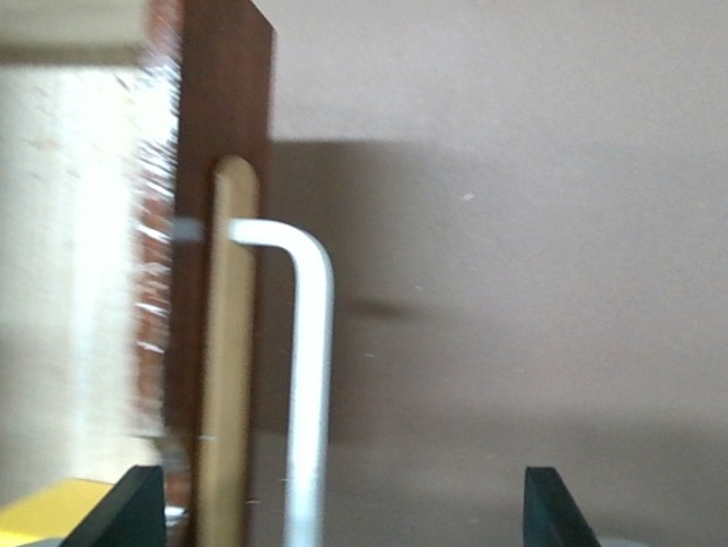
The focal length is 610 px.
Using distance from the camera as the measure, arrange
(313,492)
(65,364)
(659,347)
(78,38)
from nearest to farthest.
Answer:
1. (313,492)
2. (78,38)
3. (65,364)
4. (659,347)

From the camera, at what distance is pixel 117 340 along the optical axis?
0.242 metres

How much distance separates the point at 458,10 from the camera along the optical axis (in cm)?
33.0

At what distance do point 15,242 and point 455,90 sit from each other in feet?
0.738

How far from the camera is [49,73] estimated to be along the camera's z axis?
24.1 cm

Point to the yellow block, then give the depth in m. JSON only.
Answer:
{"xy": [24, 528], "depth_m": 0.204}

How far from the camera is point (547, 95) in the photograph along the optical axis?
0.320m

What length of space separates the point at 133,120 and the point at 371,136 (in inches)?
5.54

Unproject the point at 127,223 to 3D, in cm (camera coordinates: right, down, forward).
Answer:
(-9.2, -2.0, 24.1)

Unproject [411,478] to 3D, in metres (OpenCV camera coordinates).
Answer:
(0.026, 0.113, 0.339)

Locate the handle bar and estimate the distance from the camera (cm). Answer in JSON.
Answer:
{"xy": [302, 408], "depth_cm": 19.9}

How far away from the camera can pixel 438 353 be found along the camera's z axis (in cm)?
33.5

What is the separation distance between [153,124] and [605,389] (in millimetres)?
256

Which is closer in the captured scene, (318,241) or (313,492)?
(313,492)

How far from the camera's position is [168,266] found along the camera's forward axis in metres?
0.166

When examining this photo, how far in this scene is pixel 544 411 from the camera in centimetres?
32.2

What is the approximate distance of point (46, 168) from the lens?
245 mm

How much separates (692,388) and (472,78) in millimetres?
198

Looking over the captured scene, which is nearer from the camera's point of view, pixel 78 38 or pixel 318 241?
pixel 78 38
